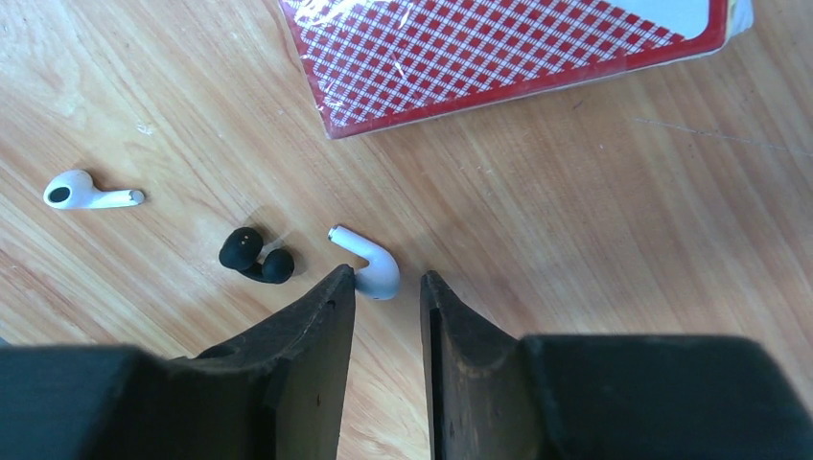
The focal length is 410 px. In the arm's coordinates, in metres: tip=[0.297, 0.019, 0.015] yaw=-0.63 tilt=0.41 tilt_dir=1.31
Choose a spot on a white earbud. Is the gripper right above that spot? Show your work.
White earbud: pixel (369, 265)
Spot straight below the gripper: (386, 274)
Offset right in the image ~ -0.007 m
Offset up in the image ~ 0.002 m
Image right, in the arm's axes = (cos(yaw), sin(yaw)) = (cos(-0.63), sin(-0.63)) = (0.808, -0.589)
Image up, in the arm's axes = (-sin(yaw), cos(yaw)) = (0.589, 0.808)
Move = offset right * image right + offset up * image up = -0.007 * (0.808, -0.589) + 0.002 * (0.589, 0.808) = (-0.004, 0.006) m
Goal = tip + move = (0.297, 0.019) + (-0.004, 0.006) = (0.293, 0.025) m
Length of the move = sqrt((-0.004)**2 + 0.006**2) = 0.007 m
Lined up (within 0.02 m)? 0.007 < 0.02, so yes
